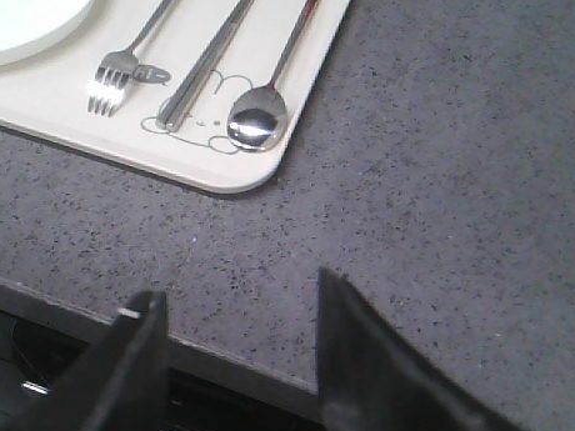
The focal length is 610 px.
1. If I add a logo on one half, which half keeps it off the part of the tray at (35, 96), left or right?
right
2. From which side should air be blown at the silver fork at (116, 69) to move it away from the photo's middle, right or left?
right
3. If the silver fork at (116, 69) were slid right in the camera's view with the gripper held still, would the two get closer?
yes
